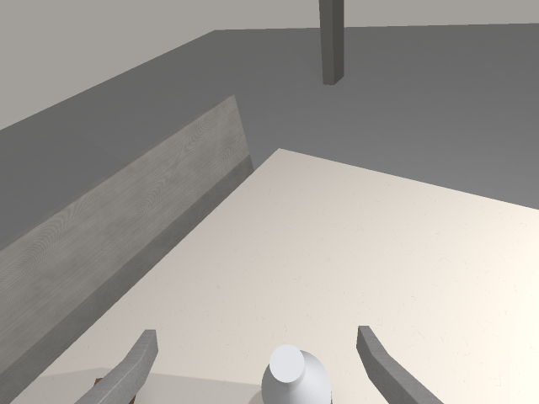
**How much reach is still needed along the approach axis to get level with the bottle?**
To be level with the bottle, the gripper must still advance 90 mm.

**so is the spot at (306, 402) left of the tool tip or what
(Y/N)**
N.

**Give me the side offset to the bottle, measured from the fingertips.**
The side-to-side move that centers the gripper on the bottle is 25 mm right.

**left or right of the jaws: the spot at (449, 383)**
To grasp the spot at (449, 383), the jaws have to slide right.

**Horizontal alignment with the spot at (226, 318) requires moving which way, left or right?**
To reach the spot at (226, 318), the hand has to go left.

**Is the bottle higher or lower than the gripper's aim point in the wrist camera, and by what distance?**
In the end effector's frame, the bottle's up/down displacement from the approach line is 118 mm down.

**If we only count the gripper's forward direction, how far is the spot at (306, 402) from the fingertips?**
Moving straight along its axis, the tool tip reaches the level of the spot at (306, 402) after 99 mm.

